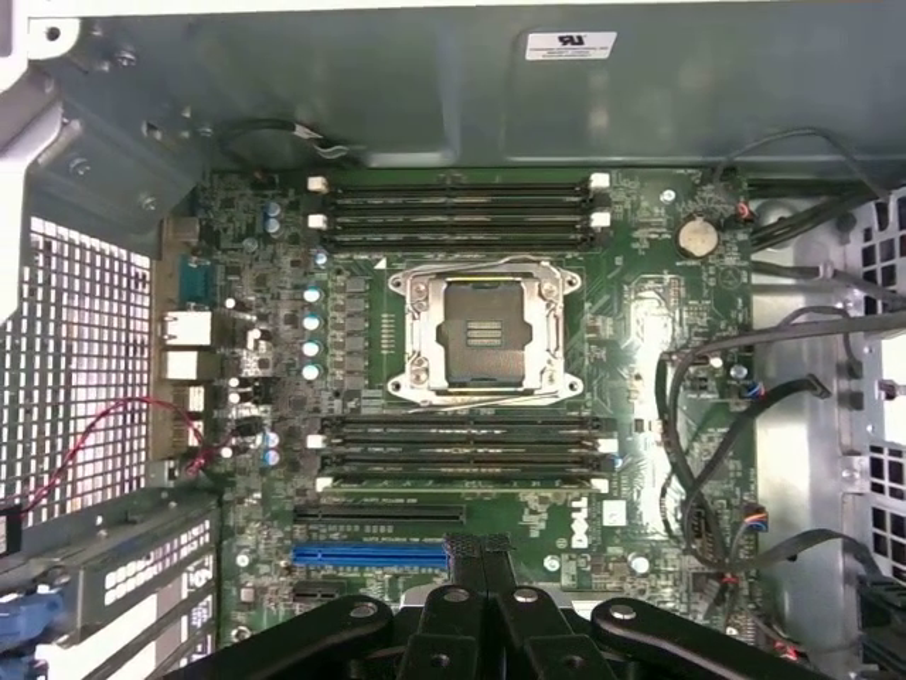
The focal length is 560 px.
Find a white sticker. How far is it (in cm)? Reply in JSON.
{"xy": [571, 46], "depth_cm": 19.5}
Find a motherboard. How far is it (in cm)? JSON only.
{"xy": [623, 354], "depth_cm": 29.8}
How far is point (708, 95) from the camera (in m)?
0.228
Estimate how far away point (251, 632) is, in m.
0.298
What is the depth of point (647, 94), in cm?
22.8
